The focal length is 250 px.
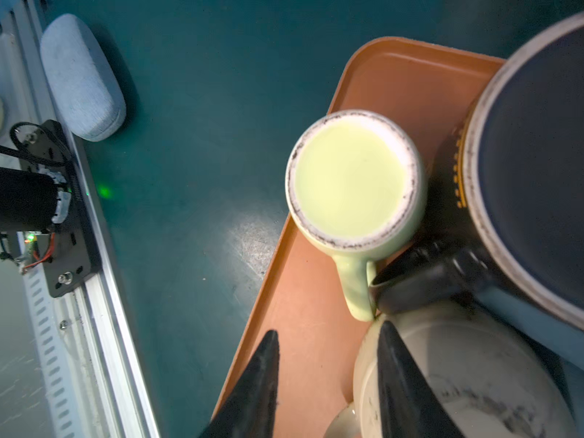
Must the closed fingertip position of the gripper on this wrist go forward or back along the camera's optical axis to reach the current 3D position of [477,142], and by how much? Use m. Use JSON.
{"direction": "back", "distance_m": 0.020}

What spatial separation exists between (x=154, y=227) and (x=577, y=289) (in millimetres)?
314

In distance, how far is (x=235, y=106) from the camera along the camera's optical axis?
249 millimetres

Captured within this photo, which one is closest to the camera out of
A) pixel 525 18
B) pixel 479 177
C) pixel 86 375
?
pixel 479 177

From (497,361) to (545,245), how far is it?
2.26 inches

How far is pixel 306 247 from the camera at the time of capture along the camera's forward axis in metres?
0.214

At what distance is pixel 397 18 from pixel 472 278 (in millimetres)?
214

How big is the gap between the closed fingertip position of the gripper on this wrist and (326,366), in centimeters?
12.8

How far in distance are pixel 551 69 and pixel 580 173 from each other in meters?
0.033

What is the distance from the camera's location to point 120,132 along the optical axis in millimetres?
306

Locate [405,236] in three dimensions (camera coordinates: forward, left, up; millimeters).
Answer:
(100, -48, -7)

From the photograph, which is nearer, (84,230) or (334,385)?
(334,385)

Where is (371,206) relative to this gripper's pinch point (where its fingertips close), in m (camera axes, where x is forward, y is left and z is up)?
(0.001, -0.024, 0.048)

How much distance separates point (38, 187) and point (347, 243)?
1.152 ft

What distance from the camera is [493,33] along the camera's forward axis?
168mm

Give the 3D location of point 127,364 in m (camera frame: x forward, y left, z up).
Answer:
(0.282, 0.165, -0.137)

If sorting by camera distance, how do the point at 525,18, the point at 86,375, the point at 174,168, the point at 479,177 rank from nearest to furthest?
the point at 479,177 < the point at 525,18 < the point at 174,168 < the point at 86,375

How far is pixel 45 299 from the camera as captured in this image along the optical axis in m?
0.327

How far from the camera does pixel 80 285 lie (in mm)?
314

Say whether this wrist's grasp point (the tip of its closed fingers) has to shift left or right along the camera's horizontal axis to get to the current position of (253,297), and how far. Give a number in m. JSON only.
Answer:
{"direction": "left", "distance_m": 0.042}

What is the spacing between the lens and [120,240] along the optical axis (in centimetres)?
29.7

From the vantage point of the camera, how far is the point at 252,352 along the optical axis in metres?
0.230

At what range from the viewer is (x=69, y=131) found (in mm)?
330

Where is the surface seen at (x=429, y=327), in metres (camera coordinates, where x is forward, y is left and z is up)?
(0.117, -0.067, -0.049)

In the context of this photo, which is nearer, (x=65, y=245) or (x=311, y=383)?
(x=311, y=383)

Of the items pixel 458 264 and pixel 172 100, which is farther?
pixel 172 100
